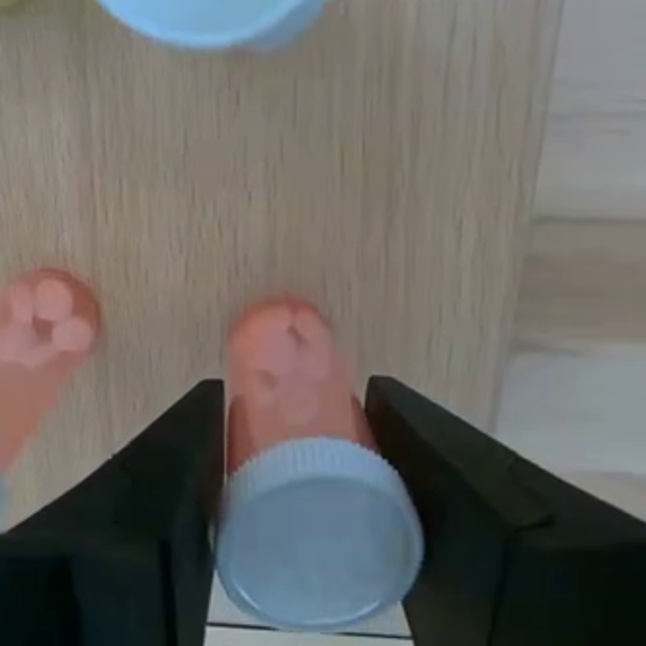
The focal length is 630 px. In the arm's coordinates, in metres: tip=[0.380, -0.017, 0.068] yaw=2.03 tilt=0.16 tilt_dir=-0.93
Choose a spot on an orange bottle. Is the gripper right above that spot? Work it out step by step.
Orange bottle: at (315, 527)
Going straight down, the gripper lands at: (293, 406)
Gap right in the picture: about 0.005 m
Gap up in the picture: about 0.005 m, after correcting for the viewing angle (in raw pixels, the point is below the landing spot)
Picture right, in the arm's axes = (cos(yaw), sin(yaw)) = (cos(2.03), sin(2.03)) = (-0.443, 0.896)
Picture up, in the arm's axes = (-sin(yaw), cos(yaw)) = (-0.896, -0.443)
Move = gap right * picture right + gap up * picture up = 0.005 * (-0.443, 0.896) + 0.005 * (-0.896, -0.443) = (-0.007, 0.002) m
Target = tip + move = (0.380, -0.017) + (-0.007, 0.002) = (0.373, -0.015) m
Distance to move = sqrt((-0.007)^2 + 0.002^2) = 0.007 m
Lined up (within 0.02 m)? 0.007 < 0.02, so yes
